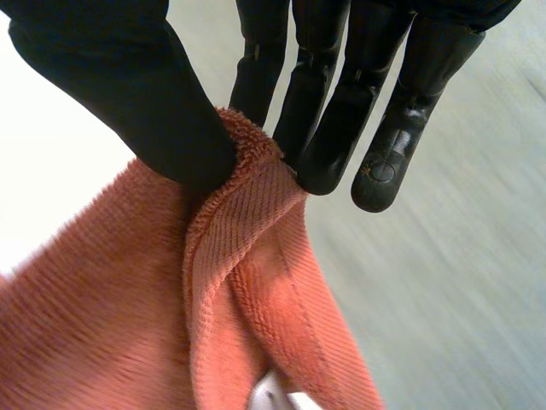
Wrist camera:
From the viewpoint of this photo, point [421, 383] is 57 cm away.
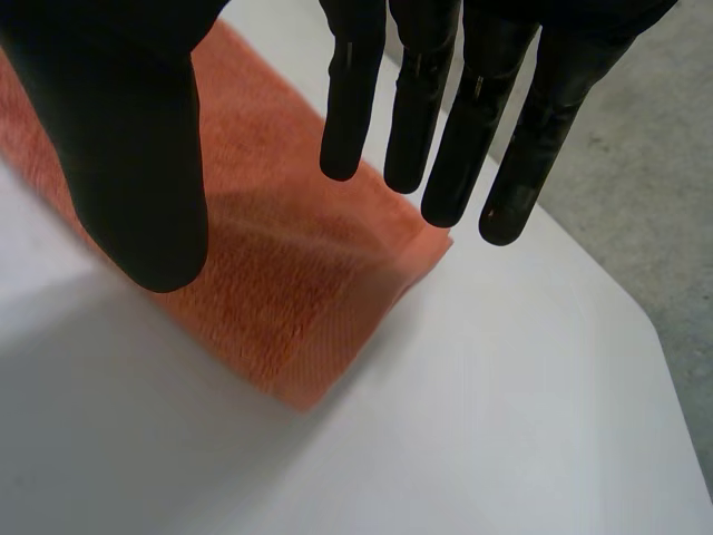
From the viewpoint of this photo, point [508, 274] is 40 cm away.
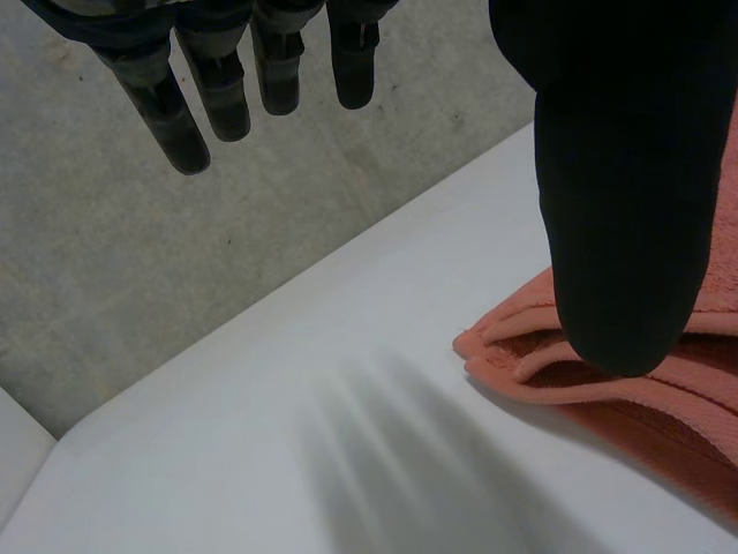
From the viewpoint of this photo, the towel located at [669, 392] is 18 cm away.
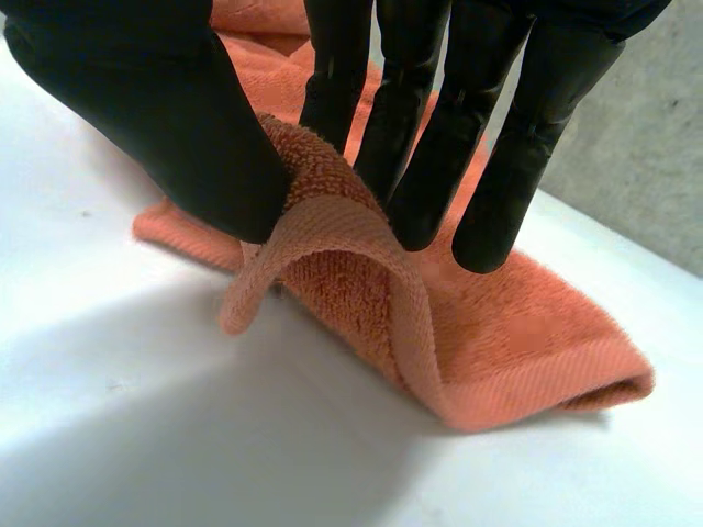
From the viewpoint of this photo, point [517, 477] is 18 cm away.
